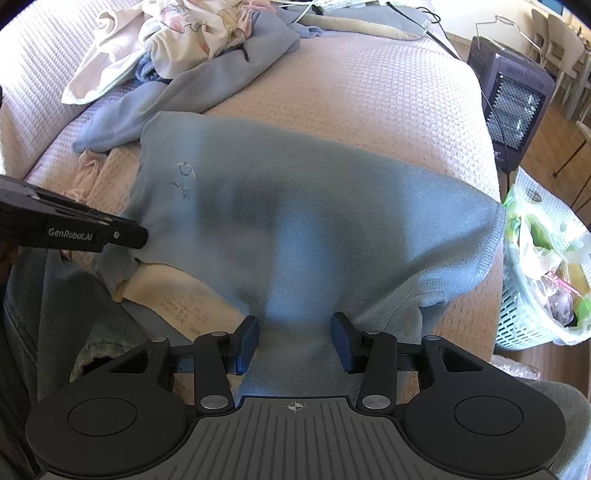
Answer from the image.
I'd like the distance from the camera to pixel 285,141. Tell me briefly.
Pixel 285,141 is at a depth of 0.174 m.
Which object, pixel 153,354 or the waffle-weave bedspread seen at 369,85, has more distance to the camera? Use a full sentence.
For pixel 153,354 versus the waffle-weave bedspread seen at 369,85, the deeper object is the waffle-weave bedspread seen at 369,85.
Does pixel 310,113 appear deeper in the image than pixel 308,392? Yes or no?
Yes.
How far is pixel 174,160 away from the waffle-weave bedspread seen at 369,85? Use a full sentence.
Going straight from pixel 174,160 to the waffle-weave bedspread seen at 369,85 covers 0.222 m.
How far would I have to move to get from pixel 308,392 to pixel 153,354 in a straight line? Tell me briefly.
The estimated distance from pixel 153,354 to pixel 308,392 is 0.096 m.
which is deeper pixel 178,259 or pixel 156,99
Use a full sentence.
Of pixel 178,259 and pixel 156,99, the one with the larger depth is pixel 156,99.
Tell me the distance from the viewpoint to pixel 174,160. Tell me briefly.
The range from the camera to pixel 174,160 is 0.197 m.
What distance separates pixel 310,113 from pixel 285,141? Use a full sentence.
Pixel 285,141 lies at a distance from pixel 310,113 of about 0.098 m.
